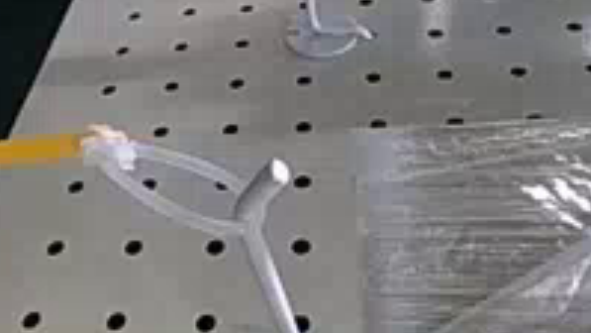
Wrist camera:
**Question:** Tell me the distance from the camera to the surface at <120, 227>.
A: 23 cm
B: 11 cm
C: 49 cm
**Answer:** A

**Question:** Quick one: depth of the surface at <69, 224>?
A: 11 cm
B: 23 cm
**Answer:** B

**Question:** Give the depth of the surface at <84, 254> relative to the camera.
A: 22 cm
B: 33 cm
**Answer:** A

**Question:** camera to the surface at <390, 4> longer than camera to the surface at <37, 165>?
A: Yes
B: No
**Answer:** A

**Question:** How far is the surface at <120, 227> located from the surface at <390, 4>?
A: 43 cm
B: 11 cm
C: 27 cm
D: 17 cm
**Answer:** D

